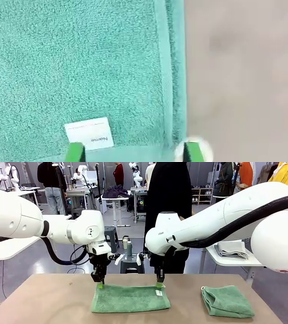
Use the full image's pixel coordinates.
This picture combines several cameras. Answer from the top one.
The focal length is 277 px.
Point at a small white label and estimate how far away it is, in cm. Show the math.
Location: (87, 133)
Endpoints: (69, 139), (110, 131)
Size in pixels = sqrt((110 - 69)^2 + (139 - 131)^2) = 42 px
Real size ≈ 3.5 cm
Distance = focal length * real size / size in pixels = 277 * 3.5 / 42 = 23.1 cm
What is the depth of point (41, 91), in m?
0.207
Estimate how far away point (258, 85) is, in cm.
21.5
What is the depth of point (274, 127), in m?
0.229
